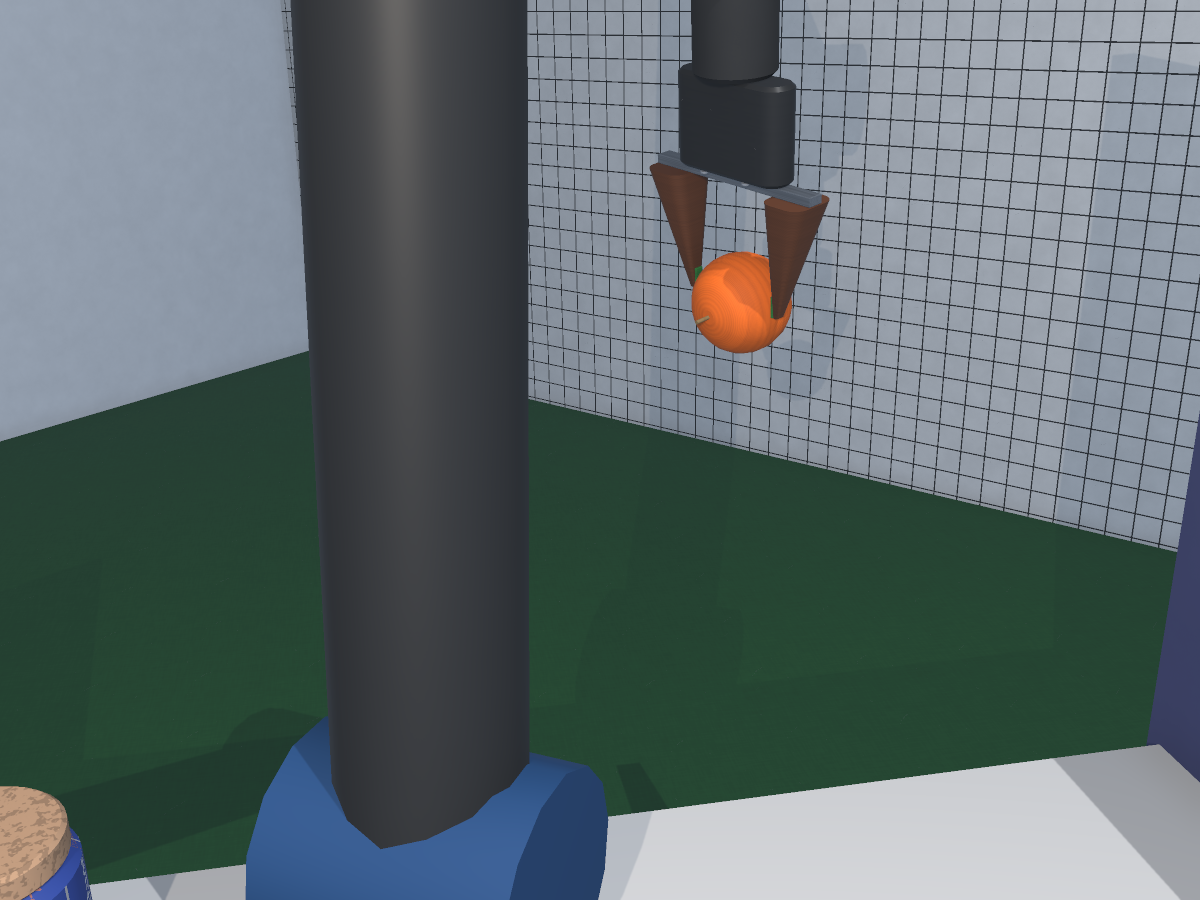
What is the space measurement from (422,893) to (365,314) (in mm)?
206

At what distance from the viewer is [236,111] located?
12.317ft

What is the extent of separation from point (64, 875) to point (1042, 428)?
97.59 inches

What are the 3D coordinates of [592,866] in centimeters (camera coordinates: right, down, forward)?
(-0.3, 17.0, 50.9)

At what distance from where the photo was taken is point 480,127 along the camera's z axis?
390 millimetres

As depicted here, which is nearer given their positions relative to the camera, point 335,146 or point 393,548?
point 335,146

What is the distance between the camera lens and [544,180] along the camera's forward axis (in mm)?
3365

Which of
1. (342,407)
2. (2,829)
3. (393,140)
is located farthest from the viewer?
(2,829)

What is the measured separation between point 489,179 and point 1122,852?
0.538m

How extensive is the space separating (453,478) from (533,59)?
303.7 cm

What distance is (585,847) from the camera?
0.499 m

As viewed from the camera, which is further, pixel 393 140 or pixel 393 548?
pixel 393 548

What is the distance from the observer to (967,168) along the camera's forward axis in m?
2.645

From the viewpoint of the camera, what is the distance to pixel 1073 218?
254.0cm

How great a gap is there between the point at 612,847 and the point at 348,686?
1.024ft

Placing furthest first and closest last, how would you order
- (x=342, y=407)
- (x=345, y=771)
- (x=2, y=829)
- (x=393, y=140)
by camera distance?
(x=2, y=829)
(x=345, y=771)
(x=342, y=407)
(x=393, y=140)

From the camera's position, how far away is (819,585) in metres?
2.494

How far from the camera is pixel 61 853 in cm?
54.9

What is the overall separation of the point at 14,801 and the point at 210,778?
1.434 metres

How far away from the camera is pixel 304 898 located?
462 mm

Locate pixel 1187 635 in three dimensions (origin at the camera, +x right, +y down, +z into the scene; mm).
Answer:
(354, 112, 752)

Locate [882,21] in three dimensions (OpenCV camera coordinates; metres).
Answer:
(0.602, -0.914, 2.665)

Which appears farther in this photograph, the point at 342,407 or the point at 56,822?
the point at 56,822
